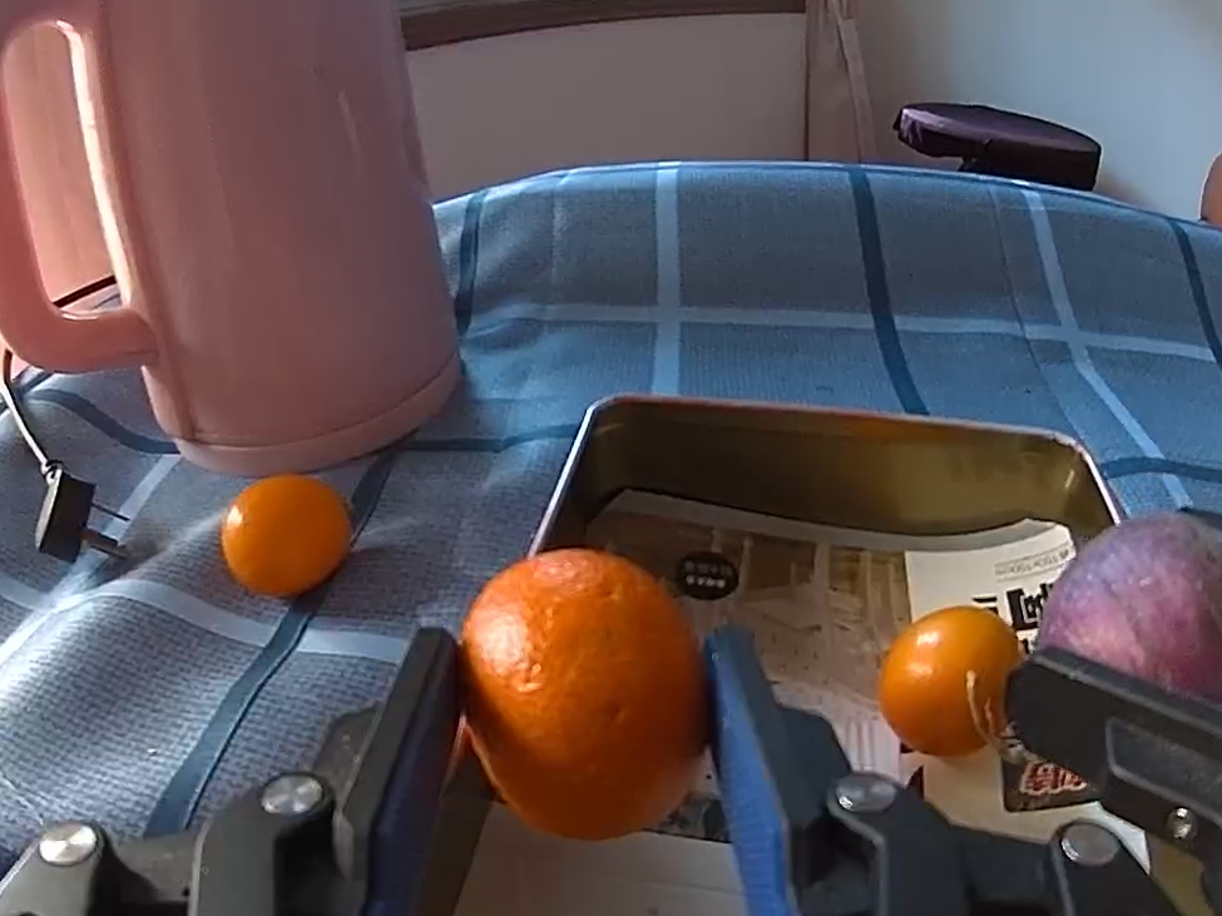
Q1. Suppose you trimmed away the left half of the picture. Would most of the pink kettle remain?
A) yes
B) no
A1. B

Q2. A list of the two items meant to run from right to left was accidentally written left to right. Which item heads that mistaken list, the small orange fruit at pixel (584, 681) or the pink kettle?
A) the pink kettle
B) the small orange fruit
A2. A

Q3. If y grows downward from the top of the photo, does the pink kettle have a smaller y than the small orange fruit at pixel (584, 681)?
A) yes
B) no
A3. A

